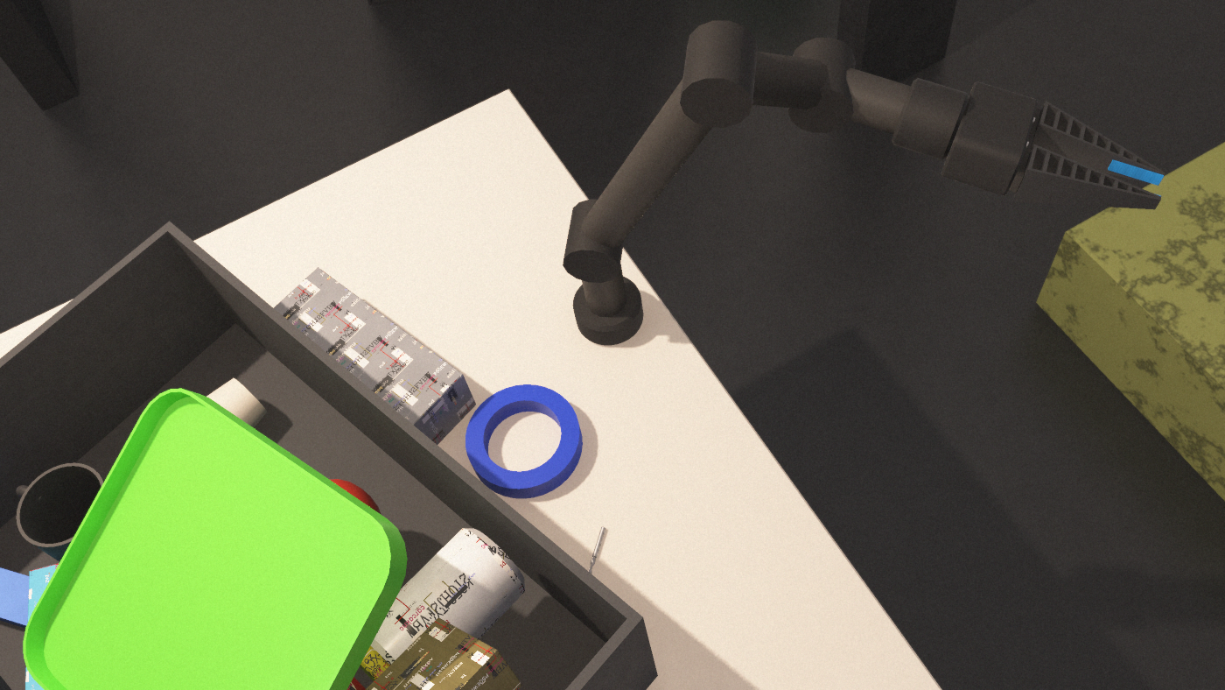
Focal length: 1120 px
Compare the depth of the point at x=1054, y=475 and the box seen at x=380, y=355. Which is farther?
the point at x=1054, y=475
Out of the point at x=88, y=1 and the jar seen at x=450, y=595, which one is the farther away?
the point at x=88, y=1
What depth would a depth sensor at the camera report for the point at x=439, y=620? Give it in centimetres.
87 cm
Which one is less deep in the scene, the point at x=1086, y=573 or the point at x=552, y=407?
the point at x=552, y=407
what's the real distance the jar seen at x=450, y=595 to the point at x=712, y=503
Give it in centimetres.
28 cm
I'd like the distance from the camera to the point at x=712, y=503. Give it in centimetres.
105 cm
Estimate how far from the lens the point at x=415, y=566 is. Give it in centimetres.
104 cm
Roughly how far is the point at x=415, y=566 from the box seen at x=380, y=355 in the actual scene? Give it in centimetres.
21 cm
